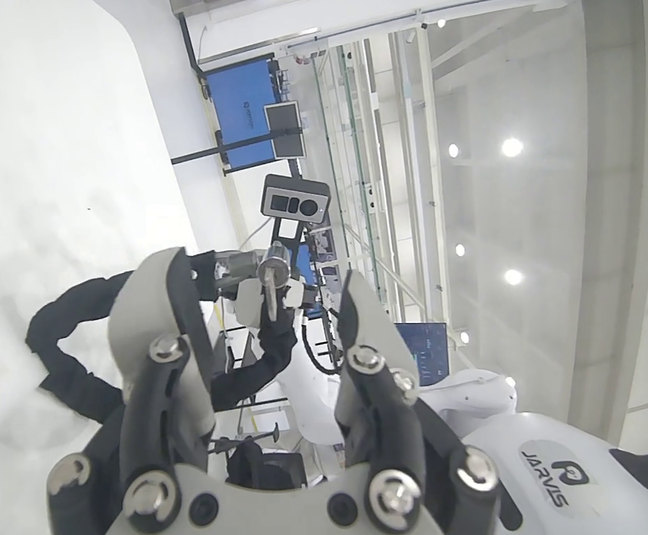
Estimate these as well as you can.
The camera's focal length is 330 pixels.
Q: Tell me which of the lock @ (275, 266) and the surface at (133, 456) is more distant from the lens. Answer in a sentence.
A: Between the lock @ (275, 266) and the surface at (133, 456), the object deeper in the scene is the lock @ (275, 266).
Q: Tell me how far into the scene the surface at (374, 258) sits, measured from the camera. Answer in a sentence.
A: From the lens, the surface at (374, 258) is about 19.7 ft away.
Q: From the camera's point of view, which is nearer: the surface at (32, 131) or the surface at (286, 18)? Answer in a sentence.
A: Checking the surface at (32, 131) against the surface at (286, 18), the one with less depth is the surface at (32, 131).
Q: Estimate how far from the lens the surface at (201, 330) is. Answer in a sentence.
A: Measured from the camera, the surface at (201, 330) is 0.3 ft away.
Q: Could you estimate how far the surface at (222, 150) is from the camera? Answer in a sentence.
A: The surface at (222, 150) sits 8.7 ft from the camera.
